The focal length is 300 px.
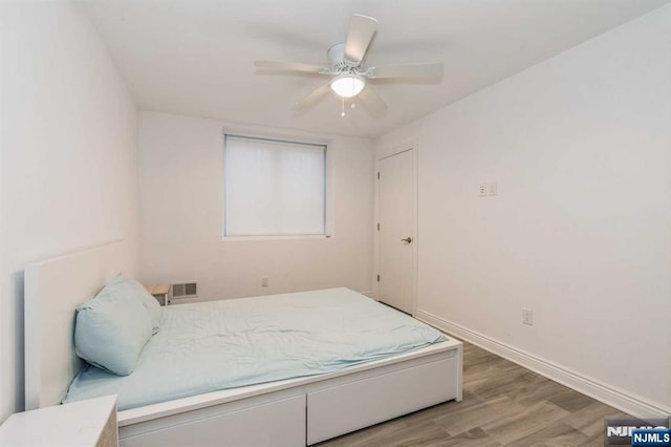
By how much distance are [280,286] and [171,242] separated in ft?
4.44

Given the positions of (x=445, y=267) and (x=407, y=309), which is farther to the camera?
(x=407, y=309)

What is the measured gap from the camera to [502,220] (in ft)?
8.42

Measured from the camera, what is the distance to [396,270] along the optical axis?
3.90 metres

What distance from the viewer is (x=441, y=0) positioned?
1607 mm

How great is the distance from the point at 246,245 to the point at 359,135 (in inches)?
82.5

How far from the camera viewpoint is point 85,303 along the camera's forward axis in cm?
146

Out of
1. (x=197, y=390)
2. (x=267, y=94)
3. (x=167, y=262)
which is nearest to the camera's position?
(x=197, y=390)

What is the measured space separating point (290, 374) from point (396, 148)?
120 inches

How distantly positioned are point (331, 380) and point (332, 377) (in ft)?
0.07

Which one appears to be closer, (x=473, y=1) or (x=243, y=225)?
(x=473, y=1)

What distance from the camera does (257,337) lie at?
75.0 inches

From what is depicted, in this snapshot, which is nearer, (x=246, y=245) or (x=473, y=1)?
(x=473, y=1)

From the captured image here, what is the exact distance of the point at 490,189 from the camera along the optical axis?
8.79 feet

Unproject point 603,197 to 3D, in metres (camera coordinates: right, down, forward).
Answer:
(1.71, -0.16, 1.93)

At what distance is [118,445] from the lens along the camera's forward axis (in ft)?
4.00

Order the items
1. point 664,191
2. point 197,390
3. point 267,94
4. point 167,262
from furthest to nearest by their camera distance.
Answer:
point 167,262
point 267,94
point 664,191
point 197,390

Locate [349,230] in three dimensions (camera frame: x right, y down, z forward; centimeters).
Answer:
(20, 10, 423)

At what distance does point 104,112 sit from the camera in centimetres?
204

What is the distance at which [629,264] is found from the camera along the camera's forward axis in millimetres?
1820

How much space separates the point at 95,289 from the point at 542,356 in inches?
120

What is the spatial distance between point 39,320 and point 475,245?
115 inches

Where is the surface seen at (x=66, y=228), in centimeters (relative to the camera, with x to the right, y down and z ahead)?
(-130, 2, 146)
